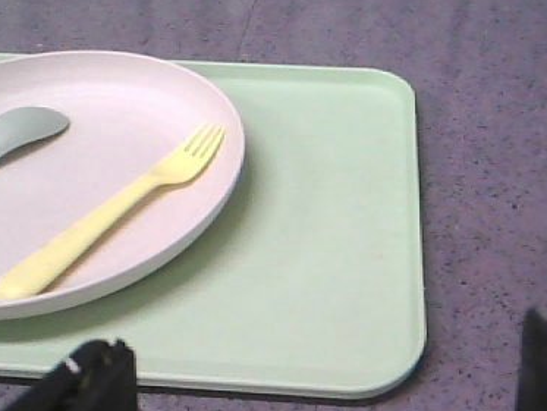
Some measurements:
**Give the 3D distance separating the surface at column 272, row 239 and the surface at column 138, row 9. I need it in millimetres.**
314 mm.

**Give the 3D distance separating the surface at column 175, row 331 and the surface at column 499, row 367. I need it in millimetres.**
149 mm.

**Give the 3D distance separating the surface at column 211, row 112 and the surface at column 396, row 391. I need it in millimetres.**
210 mm.

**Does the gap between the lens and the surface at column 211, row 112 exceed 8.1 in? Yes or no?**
Yes.

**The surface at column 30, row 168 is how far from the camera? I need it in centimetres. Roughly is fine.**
44 cm.

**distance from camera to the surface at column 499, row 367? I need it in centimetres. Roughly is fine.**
32 cm.

